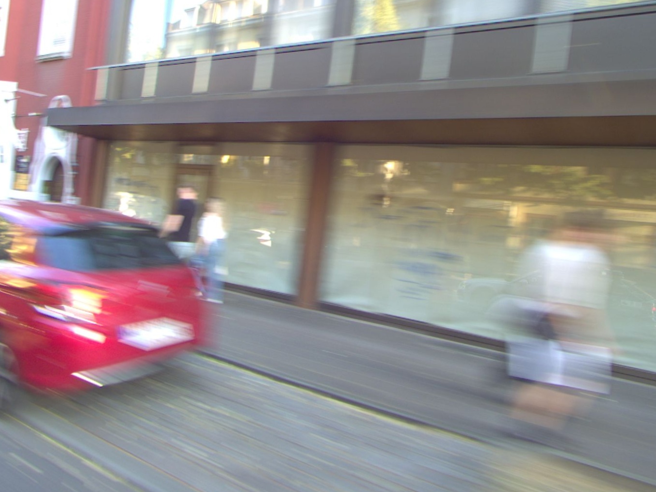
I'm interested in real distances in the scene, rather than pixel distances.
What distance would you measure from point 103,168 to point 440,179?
799cm

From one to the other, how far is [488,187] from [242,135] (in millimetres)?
4169

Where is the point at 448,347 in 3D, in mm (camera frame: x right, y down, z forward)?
(1648, 1336, 6638)

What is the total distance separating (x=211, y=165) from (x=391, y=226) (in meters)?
3.96

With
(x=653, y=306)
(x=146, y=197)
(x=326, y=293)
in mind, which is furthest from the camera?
(x=146, y=197)

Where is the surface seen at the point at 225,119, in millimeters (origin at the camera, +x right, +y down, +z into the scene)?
(-1617, -1903, 7437)

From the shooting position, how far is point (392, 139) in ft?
23.6

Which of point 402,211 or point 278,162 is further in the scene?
point 278,162

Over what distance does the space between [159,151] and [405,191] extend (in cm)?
565

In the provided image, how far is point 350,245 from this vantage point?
7837 mm

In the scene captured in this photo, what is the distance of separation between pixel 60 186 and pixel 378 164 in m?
9.01

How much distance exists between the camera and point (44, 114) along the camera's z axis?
9881 millimetres

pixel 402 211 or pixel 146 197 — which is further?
pixel 146 197

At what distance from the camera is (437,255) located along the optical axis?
23.4 feet

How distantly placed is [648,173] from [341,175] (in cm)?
418

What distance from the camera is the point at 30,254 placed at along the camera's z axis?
336cm

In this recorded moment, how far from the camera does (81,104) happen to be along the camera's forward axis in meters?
11.2

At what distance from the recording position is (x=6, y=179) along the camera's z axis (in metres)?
13.0

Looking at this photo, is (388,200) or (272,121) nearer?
(272,121)

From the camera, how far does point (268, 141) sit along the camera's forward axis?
8505 millimetres

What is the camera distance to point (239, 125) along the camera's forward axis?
7.44 metres

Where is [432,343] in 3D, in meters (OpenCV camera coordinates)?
(1.45, 1.31, 6.69)

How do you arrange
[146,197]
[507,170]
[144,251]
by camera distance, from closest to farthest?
1. [144,251]
2. [507,170]
3. [146,197]
